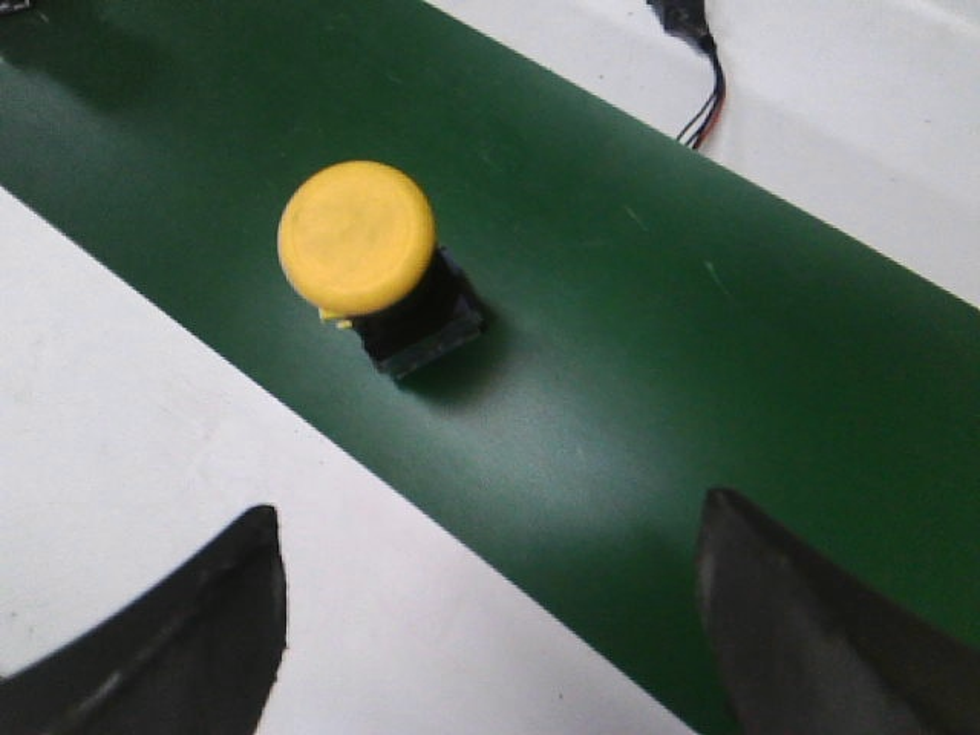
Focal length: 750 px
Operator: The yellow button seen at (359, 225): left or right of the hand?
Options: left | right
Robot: left
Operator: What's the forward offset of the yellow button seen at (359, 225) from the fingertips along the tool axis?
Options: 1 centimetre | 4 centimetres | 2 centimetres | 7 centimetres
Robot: 7 centimetres
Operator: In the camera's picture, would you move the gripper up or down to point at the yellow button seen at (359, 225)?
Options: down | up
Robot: up
